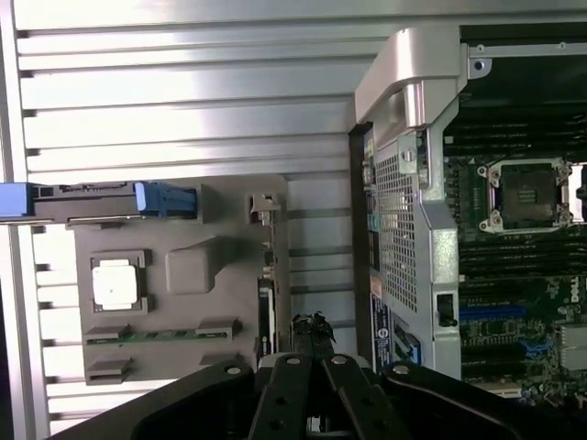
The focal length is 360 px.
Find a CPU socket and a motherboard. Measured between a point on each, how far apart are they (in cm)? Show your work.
CPU socket: pixel (528, 194), depth ~ 36.4 cm
Motherboard: pixel (516, 171), depth ~ 36.3 cm
Offset in the image plane ~ 2.7 cm
Depth offset = 36.4 - 36.3 = 0.1 cm
Distance = sqrt(offset in the image plane**2 + depth offset**2) = sqrt(2.7**2 + 0.1**2) = 2.7 cm
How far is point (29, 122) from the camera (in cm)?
37.1
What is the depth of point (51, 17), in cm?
36.9
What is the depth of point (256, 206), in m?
0.25
